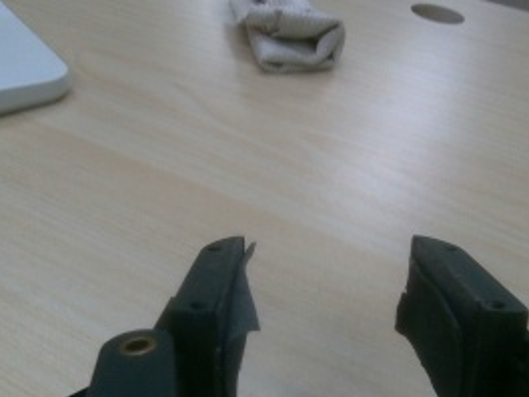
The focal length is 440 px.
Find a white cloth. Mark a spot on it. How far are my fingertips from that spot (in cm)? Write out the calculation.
Where the fingertips would meet: at (322, 266), depth ~ 11.2 cm
White cloth: at (295, 35), depth ~ 27.1 cm
Forward = object depth - fingertip depth = 27.1 - 11.2 = 15.9 cm
Right of the fingertips ~ -0.4 cm
Down from the fingertips ~ -13.5 cm
Straight-line distance = sqrt(forward**2 + right**2 + down**2) = sqrt(15.9**2 + (-0.4)**2 + (-13.5)**2) = 20.9 cm
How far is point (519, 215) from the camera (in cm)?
20.7
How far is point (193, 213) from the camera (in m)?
0.18
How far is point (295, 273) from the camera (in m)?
0.17
